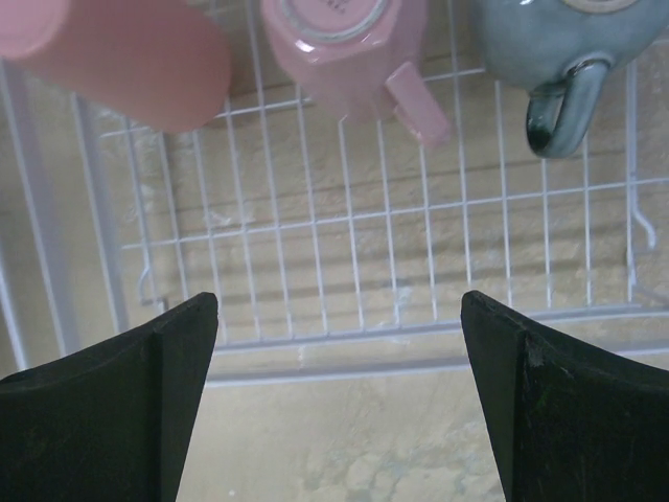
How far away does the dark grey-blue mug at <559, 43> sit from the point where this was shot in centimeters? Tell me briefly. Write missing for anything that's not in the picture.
Somewhere near 18.3 cm.
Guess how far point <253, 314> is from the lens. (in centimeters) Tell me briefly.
35.8 cm.
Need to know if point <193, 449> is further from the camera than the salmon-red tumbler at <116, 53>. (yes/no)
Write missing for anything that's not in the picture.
Yes.
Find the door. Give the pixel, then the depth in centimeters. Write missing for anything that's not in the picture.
missing
